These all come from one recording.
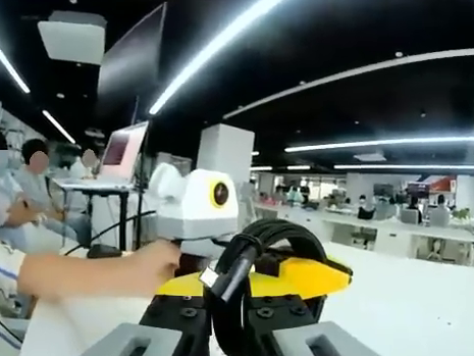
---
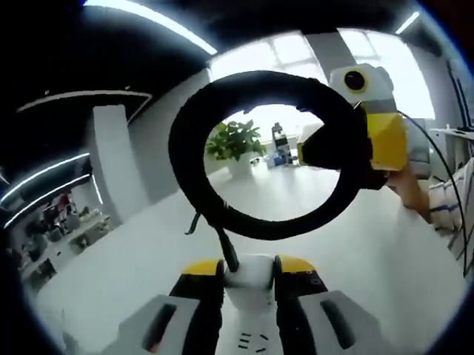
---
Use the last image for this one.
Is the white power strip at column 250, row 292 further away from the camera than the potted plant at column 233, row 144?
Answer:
no
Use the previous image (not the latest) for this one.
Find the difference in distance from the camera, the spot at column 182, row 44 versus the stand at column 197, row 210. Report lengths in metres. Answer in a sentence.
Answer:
Behind the stand at column 197, row 210, at a greater camera distance, sits the spot at column 182, row 44, by 2.31m.
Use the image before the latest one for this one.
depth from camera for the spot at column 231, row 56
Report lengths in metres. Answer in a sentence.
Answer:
The spot at column 231, row 56 appears at a camera distance of 2.82m.
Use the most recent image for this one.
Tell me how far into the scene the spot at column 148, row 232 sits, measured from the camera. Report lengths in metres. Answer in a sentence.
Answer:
In camera coordinates, the spot at column 148, row 232 has a depth of 0.46m.
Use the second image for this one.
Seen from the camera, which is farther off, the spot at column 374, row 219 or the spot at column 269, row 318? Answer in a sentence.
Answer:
Of the spot at column 374, row 219 and the spot at column 269, row 318, the more distant from the viewpoint is the spot at column 374, row 219.
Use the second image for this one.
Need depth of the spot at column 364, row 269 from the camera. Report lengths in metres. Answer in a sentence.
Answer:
Along the camera's viewing axis, the spot at column 364, row 269 is 0.12m out.
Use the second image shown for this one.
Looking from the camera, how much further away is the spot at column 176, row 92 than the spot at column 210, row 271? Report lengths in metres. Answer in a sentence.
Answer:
The spot at column 176, row 92 sits deeper in the scene than the spot at column 210, row 271, by 2.24m.
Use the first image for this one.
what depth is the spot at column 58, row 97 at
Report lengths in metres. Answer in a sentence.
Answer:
Along the camera's viewing axis, the spot at column 58, row 97 is 3.58m out.
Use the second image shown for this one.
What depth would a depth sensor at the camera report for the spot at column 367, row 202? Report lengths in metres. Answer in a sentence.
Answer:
Measured from the camera, the spot at column 367, row 202 is 0.25m away.
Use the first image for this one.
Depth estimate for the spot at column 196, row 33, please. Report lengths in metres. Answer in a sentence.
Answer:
The distance between the camera and the spot at column 196, row 33 comes out to 2.26m.
